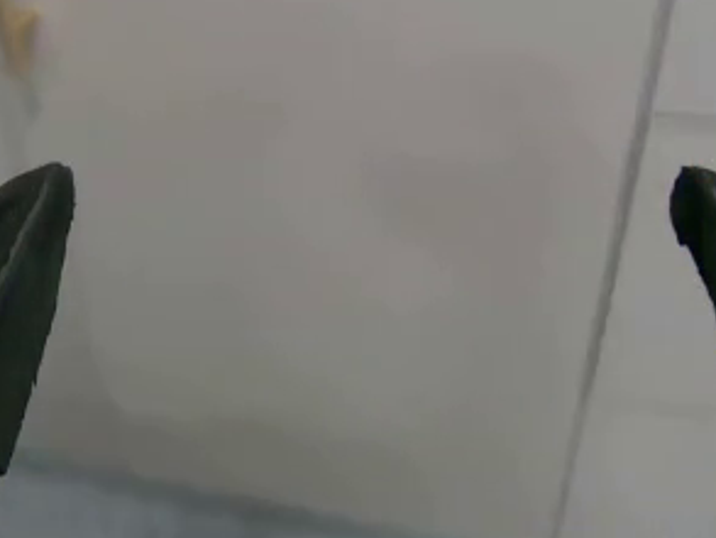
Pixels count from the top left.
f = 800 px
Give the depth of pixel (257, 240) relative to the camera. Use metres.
0.526 metres
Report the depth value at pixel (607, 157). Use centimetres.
43.2 centimetres
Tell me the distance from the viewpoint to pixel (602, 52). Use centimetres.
39.4 centimetres
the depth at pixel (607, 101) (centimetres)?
41.1 centimetres
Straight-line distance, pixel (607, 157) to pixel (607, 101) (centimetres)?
3.4 centimetres
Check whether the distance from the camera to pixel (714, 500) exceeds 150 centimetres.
no
